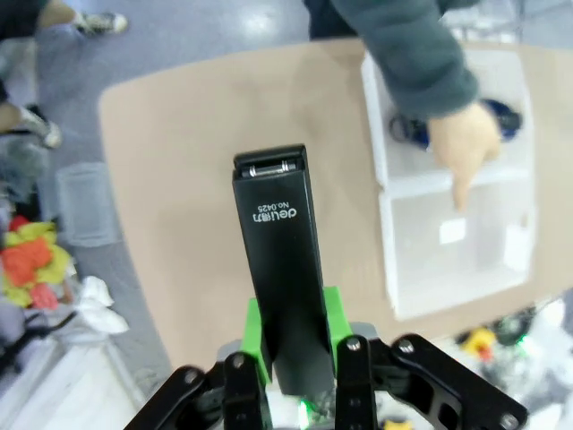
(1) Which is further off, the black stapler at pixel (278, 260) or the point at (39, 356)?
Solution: point at (39, 356)
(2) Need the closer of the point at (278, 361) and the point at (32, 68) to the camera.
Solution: point at (278, 361)
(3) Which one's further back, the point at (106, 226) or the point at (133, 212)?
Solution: point at (106, 226)
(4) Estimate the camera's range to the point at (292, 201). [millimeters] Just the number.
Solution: 116
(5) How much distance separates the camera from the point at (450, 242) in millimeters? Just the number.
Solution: 543
